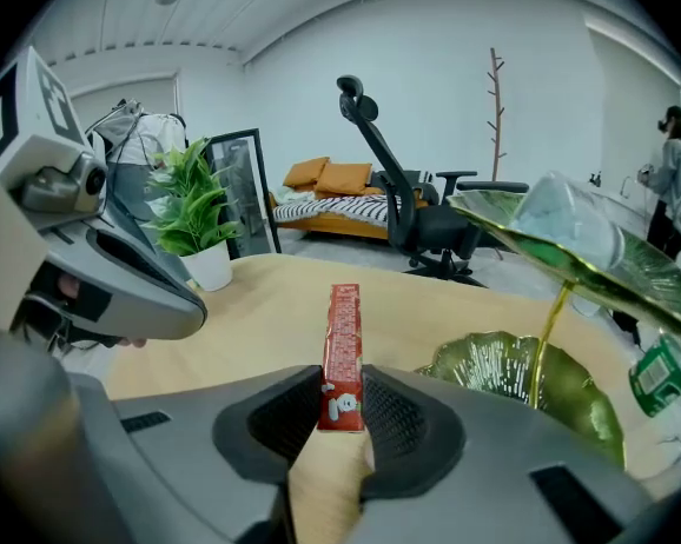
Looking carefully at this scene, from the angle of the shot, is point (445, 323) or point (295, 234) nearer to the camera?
point (445, 323)

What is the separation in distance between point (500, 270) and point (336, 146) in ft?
6.560

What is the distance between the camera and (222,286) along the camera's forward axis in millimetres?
359

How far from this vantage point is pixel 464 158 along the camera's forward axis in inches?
47.28

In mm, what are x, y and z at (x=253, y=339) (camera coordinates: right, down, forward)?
(-126, 98, 233)

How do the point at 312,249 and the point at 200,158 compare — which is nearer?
the point at 200,158

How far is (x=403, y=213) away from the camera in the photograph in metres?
0.659

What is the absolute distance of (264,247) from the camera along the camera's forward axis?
57.69 inches

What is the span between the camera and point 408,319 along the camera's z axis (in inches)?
9.59

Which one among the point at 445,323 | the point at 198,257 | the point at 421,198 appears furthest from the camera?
the point at 421,198

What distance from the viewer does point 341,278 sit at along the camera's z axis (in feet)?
1.158

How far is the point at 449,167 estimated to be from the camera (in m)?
1.317

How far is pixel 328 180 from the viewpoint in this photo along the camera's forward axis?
173.9 cm

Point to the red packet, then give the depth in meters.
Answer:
(342, 351), 0.116 meters

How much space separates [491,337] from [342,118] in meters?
2.227

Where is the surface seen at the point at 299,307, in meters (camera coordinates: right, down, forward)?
(-0.067, 0.059, 0.286)

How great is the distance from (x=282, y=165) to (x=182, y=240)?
2469 millimetres

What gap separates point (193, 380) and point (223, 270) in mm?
242
